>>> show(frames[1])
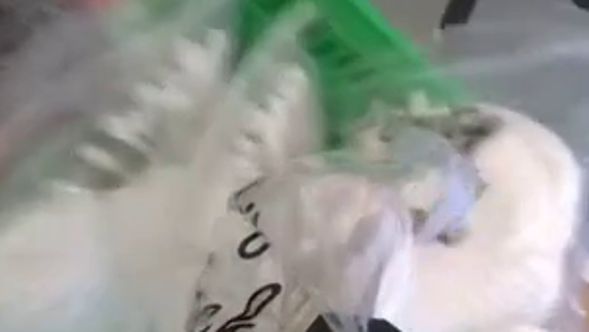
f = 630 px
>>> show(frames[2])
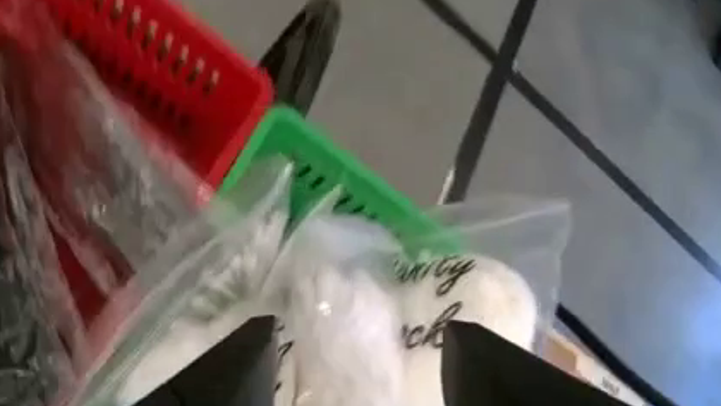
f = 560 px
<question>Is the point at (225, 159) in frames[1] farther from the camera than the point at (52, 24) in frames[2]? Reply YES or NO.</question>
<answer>NO</answer>
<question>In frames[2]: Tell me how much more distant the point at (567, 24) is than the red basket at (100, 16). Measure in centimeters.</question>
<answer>202.0 centimetres</answer>
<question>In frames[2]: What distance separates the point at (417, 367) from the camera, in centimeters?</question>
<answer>15.6 centimetres</answer>
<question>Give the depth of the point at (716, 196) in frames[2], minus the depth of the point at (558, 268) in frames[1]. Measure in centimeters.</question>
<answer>235.4 centimetres</answer>
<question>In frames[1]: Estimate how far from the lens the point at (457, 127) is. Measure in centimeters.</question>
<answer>15.3 centimetres</answer>
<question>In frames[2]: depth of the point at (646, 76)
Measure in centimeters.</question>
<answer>246.5 centimetres</answer>
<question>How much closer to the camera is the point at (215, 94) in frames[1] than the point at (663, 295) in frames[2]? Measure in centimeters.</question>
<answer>190.0 centimetres</answer>
